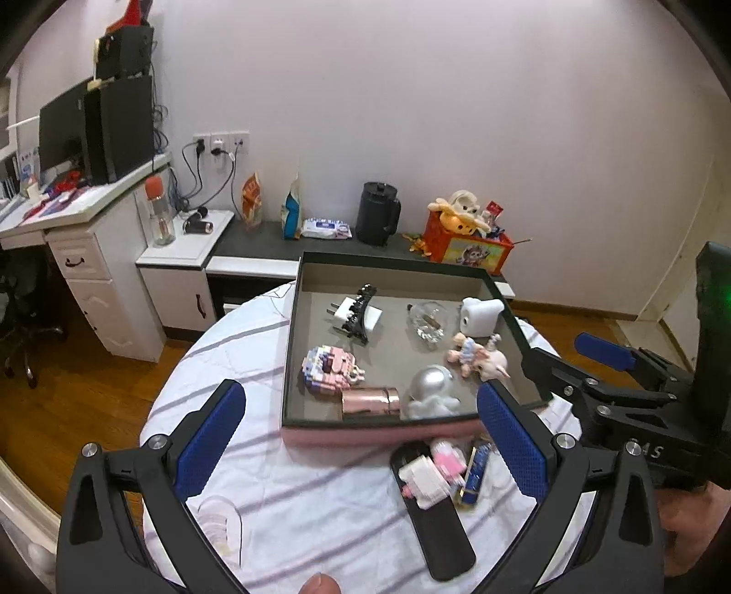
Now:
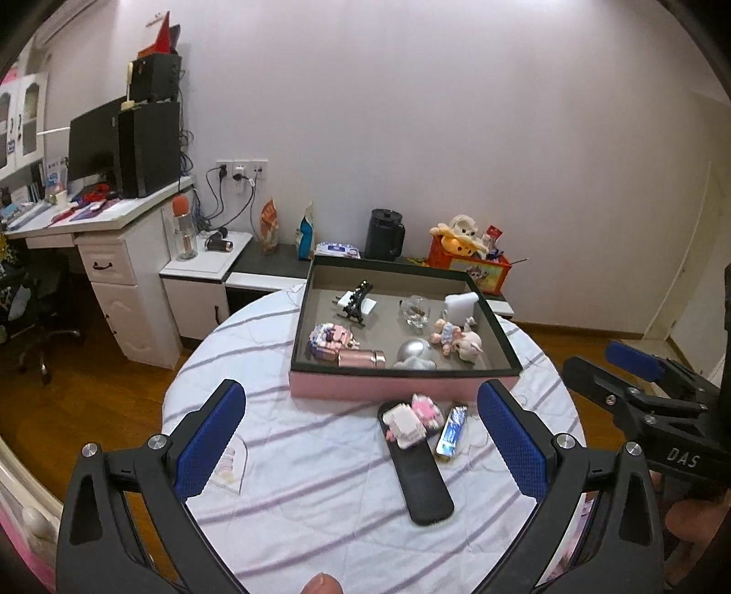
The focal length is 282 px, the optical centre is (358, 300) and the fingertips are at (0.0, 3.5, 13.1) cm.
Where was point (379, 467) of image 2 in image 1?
[394, 526]
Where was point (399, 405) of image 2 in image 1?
[418, 458]
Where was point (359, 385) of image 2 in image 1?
[368, 435]
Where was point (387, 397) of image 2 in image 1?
[400, 441]
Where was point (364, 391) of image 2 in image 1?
[374, 439]
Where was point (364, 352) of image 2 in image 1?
[373, 391]
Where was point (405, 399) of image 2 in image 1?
[423, 445]
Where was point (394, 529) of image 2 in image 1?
[412, 588]
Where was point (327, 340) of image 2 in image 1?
[324, 370]
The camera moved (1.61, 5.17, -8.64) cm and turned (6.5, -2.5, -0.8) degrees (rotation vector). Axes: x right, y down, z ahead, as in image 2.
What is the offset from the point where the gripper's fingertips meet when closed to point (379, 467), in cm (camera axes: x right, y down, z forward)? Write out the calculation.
In image 1: (394, 526)
Lens distortion: too large to triangulate
Depth by eye ≈ 25.2 cm
Right of the camera ≈ 2.1 cm
Down from the camera ≈ 17.1 cm
Offset = (right, down, depth) - fingertips = (2.1, 17.1, 25.2) - (0.0, 3.5, 13.1) = (2.1, 13.6, 12.1) cm
Is that point where the fingertips would close? no
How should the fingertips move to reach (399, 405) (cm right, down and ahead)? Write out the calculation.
In image 1: (418, 458)
Lens distortion: too large to triangulate
Depth by eye ≈ 30.7 cm
Right of the camera ≈ 4.7 cm
Down from the camera ≈ 12.1 cm
Offset = (right, down, depth) - fingertips = (4.7, 12.1, 30.7) - (0.0, 3.5, 13.1) = (4.7, 8.6, 17.6) cm
Is that point where the fingertips would close? no
